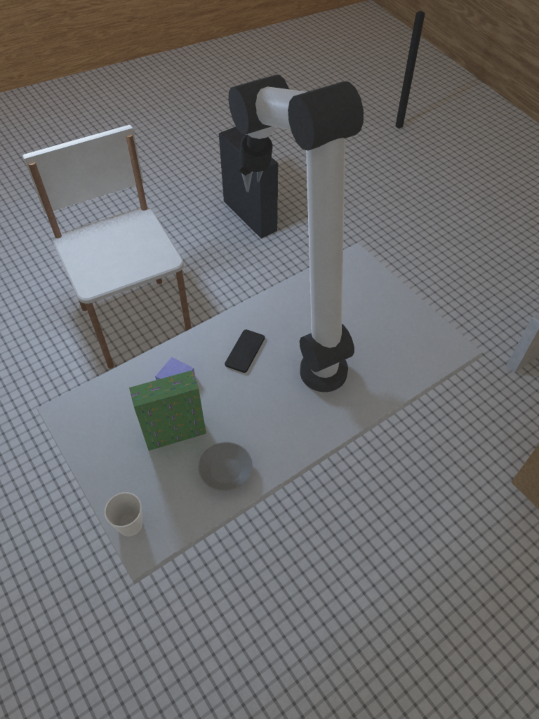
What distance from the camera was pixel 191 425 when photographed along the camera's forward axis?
1.635 meters

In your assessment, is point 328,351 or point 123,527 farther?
point 328,351

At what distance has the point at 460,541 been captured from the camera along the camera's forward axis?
2.266m

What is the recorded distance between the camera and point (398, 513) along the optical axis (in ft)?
7.640

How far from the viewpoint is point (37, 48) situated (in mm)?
3969

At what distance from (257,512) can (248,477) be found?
79.2cm

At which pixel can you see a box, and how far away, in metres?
(168,409), 1.541 metres

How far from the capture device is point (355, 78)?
4.166 meters

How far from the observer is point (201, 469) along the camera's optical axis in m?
1.607

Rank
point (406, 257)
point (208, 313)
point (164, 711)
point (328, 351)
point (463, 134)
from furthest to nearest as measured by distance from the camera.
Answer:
point (463, 134) → point (406, 257) → point (208, 313) → point (164, 711) → point (328, 351)

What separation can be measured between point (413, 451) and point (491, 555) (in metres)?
0.479

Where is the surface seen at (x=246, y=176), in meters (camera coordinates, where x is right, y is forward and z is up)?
(-0.061, 1.635, 0.486)

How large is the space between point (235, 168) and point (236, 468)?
1.921 metres

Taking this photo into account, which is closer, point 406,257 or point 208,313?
point 208,313

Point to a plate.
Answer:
(225,466)

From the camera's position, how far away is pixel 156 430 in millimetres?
1595

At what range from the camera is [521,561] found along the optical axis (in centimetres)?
222.1

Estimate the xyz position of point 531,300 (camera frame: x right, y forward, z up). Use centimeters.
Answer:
(126.7, 297.1, 28.7)

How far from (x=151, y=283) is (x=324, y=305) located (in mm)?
1669
